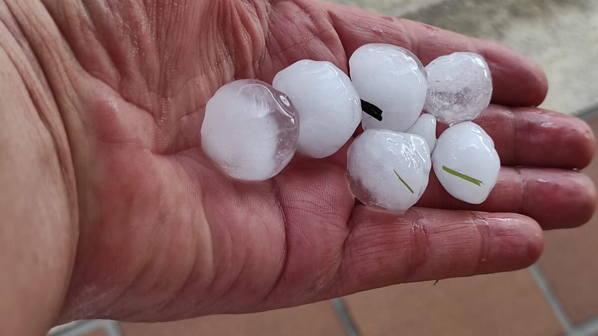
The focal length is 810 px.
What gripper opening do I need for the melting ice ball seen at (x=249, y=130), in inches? 1.1 inches
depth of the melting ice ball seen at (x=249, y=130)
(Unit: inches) 9.3 inches
